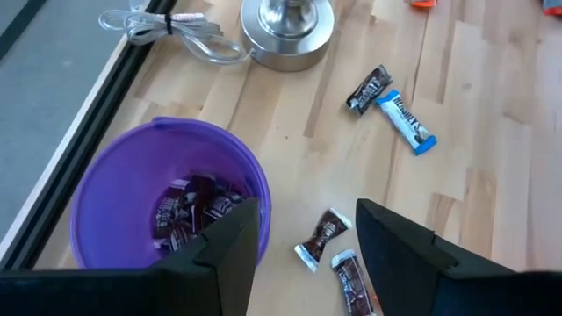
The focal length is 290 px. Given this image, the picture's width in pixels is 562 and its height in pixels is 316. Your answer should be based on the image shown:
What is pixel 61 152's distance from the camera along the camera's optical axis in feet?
1.064

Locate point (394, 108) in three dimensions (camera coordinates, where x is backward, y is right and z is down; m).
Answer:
(-0.369, 0.145, -0.068)

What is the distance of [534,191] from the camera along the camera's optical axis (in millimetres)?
372

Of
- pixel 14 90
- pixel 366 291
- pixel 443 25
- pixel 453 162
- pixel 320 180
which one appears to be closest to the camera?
pixel 366 291

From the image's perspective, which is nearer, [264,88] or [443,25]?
[264,88]

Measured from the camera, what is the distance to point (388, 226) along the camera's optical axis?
8.1 cm

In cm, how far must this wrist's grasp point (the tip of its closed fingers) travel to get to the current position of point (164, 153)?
20.4

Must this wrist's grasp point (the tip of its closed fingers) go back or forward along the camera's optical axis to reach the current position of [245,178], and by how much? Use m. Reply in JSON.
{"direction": "forward", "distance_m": 0.174}

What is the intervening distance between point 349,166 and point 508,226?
21.5 cm

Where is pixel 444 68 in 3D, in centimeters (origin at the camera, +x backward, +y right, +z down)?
(-41.2, 23.6, -13.4)

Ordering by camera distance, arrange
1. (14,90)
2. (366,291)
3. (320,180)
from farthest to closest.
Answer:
(14,90)
(320,180)
(366,291)

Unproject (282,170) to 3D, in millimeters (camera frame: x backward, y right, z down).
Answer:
(-348, -1, 12)

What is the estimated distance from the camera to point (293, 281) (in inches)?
12.36

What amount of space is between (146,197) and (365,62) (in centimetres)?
33.2

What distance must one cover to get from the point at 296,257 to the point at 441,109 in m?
0.282

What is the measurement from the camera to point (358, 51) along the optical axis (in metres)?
0.406

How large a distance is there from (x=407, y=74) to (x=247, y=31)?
0.231 meters

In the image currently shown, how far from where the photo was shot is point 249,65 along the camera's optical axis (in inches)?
15.06

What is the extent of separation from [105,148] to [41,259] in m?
0.180

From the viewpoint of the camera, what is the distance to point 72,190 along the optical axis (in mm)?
316

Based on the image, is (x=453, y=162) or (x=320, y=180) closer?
(x=320, y=180)

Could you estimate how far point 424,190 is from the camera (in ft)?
1.174

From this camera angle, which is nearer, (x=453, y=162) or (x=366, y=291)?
(x=366, y=291)

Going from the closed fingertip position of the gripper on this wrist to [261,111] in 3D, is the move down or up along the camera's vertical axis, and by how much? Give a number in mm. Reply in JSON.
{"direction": "up", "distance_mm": 83}

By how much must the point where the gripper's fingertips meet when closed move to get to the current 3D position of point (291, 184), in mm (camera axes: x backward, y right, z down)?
(-234, -1, 10)

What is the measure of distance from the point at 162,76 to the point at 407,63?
1.118 ft

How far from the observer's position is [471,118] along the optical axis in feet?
1.289
